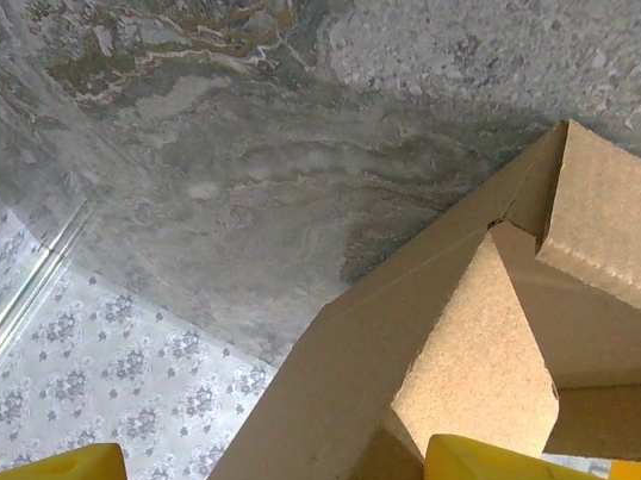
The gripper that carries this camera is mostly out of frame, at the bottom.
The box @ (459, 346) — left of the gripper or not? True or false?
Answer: False.
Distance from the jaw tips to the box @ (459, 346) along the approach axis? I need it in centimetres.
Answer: 2.8 centimetres.
